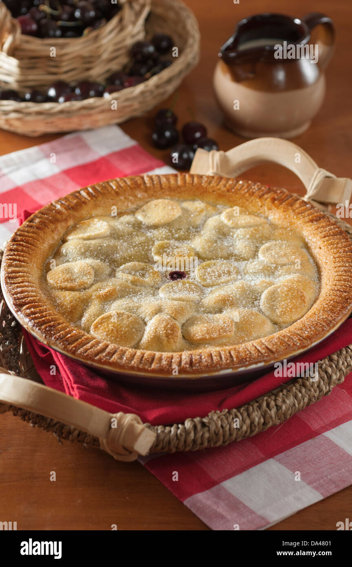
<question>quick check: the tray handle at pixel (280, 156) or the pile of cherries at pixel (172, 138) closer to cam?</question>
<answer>tray handle</answer>
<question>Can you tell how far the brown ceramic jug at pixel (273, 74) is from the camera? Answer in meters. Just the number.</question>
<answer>0.795</answer>
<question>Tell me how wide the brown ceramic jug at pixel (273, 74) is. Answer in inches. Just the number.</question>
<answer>5.2</answer>
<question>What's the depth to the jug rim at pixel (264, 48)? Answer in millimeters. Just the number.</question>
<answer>775</answer>
